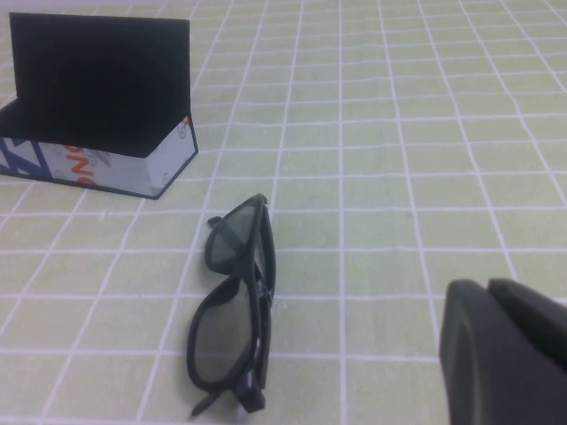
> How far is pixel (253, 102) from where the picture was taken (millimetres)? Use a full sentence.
Relative to the camera, pixel (253, 102) sits at a depth of 512 mm.
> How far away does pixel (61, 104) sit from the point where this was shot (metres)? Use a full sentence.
From the lens, pixel (61, 104) is about 0.433 m away.
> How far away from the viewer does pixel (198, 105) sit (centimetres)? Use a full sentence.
The camera is separated from pixel (198, 105) by 51.7 cm.
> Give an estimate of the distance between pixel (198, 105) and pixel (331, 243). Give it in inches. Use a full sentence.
The segment joining pixel (198, 105) and pixel (331, 243) has a length of 9.3 in.
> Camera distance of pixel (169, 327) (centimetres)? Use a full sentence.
The distance from the camera to pixel (169, 327) is 30.9 cm.
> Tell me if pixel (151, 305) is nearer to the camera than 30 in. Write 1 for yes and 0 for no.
1
